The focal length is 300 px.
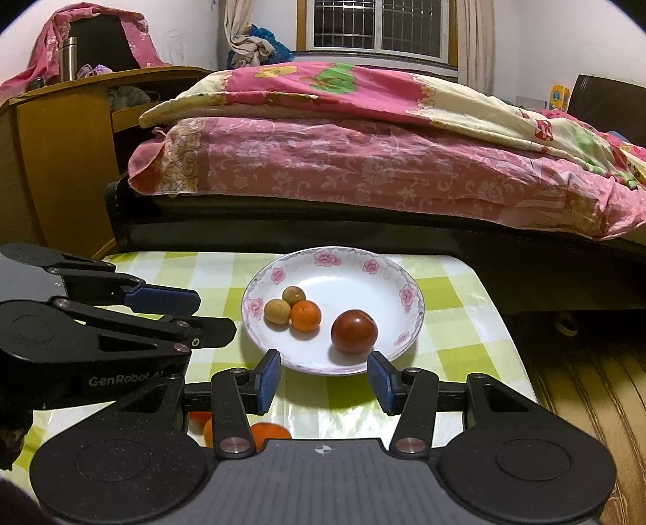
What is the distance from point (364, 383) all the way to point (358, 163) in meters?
0.256

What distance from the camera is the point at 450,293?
0.344m

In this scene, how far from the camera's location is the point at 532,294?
43.3cm

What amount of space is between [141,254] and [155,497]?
451 mm

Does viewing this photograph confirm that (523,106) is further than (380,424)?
Yes

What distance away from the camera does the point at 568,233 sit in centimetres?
37.3

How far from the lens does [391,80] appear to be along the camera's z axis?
378 millimetres

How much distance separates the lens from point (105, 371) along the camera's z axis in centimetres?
7.3

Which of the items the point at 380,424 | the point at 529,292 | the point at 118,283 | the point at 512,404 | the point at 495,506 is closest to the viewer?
the point at 495,506

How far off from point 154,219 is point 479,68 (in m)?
2.839

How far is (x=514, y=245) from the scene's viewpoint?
1.257 feet

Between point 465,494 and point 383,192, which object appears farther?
point 383,192

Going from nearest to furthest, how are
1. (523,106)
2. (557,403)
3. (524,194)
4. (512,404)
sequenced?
(512,404), (524,194), (557,403), (523,106)

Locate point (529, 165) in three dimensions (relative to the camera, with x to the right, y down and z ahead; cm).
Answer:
(29.4, -17.4, 33.8)

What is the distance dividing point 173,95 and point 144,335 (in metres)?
1.346

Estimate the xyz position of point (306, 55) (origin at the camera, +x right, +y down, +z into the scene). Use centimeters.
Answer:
(-18.7, -207.7, 211.8)

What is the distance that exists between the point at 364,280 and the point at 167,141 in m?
0.347

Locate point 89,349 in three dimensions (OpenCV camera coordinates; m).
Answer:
(-0.078, 0.021, 0.073)

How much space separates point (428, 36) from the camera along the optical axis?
2048 mm

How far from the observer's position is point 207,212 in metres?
0.400

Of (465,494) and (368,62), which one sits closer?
(465,494)

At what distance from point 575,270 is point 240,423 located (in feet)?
1.895

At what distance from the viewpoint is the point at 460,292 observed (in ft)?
1.126
